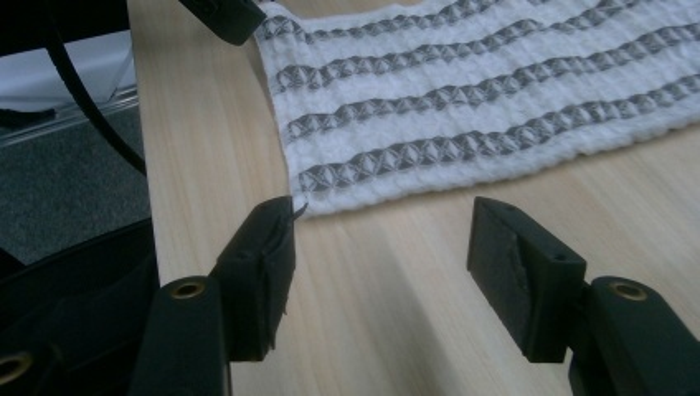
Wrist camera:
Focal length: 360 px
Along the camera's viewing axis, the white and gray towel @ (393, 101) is 19.5 centimeters out.
